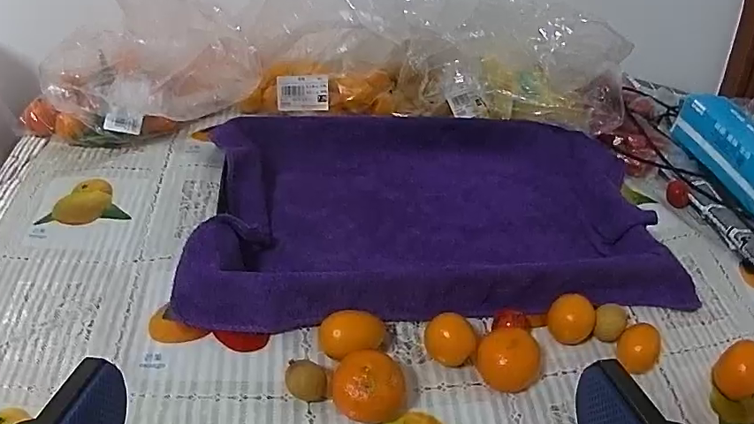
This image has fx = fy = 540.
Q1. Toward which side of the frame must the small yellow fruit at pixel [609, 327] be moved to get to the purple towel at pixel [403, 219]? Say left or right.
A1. Left.

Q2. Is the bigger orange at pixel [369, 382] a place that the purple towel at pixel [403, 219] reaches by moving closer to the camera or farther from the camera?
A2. Closer.

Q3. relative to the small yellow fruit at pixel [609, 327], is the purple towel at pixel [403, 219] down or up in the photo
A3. Up.

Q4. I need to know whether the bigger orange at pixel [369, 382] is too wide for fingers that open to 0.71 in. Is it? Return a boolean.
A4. True

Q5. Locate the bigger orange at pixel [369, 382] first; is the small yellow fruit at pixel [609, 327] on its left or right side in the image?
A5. Right.

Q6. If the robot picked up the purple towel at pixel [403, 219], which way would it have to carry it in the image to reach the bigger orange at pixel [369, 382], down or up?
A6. Down.

